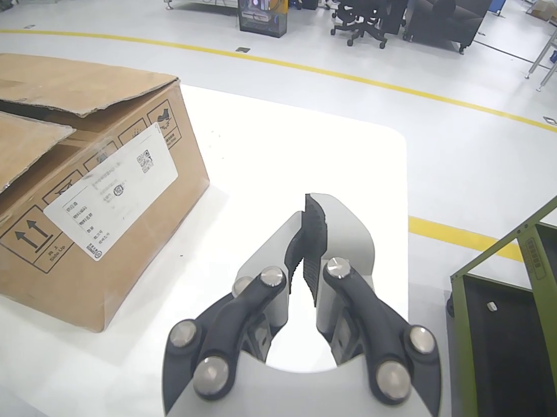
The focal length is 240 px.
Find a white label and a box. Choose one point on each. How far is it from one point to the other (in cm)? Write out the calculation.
White label: pixel (93, 211), depth ~ 20.2 cm
Box: pixel (100, 171), depth ~ 19.9 cm
Offset across the image ~ 3.5 cm
Depth offset = 20.2 - 19.9 = 0.3 cm
Total distance = sqrt(offset across the image**2 + depth offset**2) = sqrt(3.5**2 + 0.3**2) = 3.5 cm
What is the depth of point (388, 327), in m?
0.071
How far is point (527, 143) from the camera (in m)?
1.757
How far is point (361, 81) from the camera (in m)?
2.070
